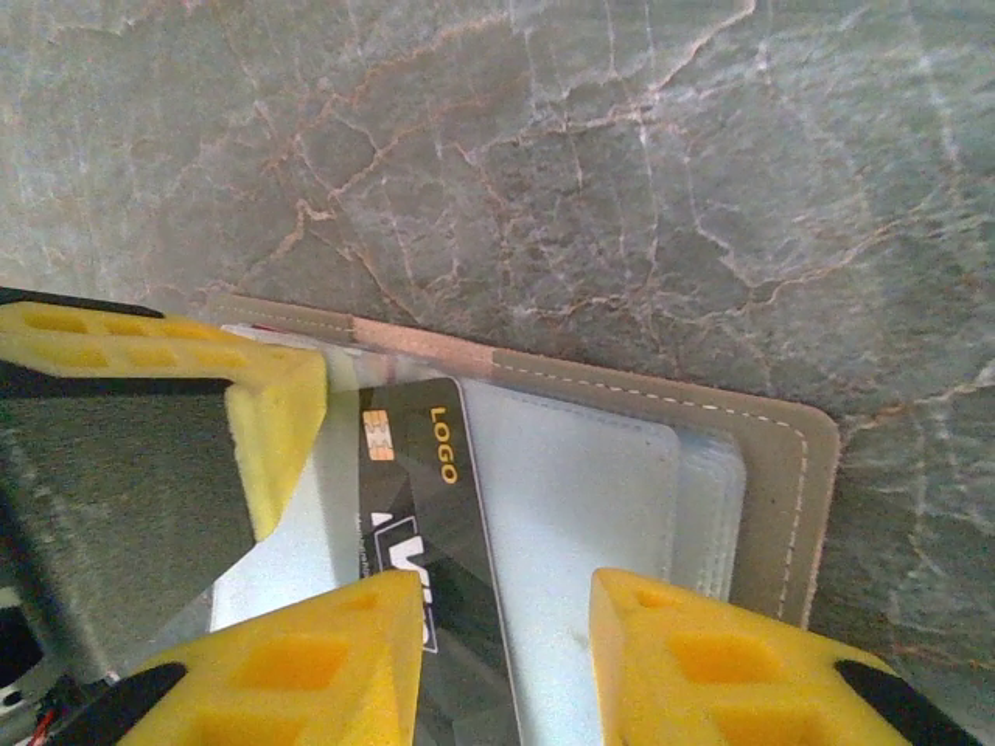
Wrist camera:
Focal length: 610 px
<question>hmm, the dark credit card located at (428, 498)... left of my hand or right?</question>
<answer>left</answer>
<question>How far from the camera would you say the dark credit card located at (428, 498) is in m? Number only.</question>
<answer>0.12</answer>
